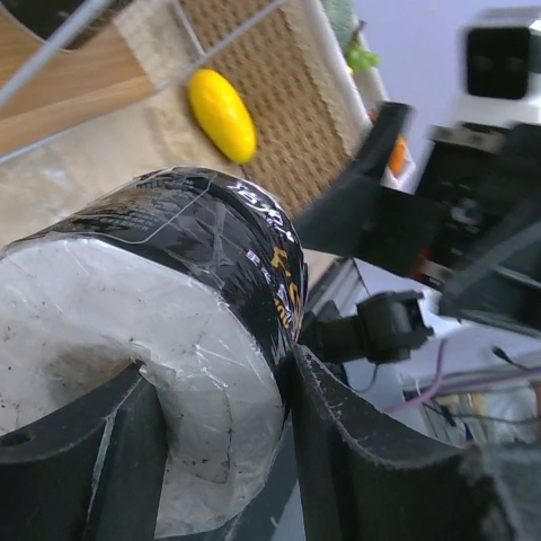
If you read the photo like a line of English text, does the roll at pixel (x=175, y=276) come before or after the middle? before
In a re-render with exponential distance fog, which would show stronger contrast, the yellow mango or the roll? the roll
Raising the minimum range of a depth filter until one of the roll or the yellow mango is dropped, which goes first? the roll
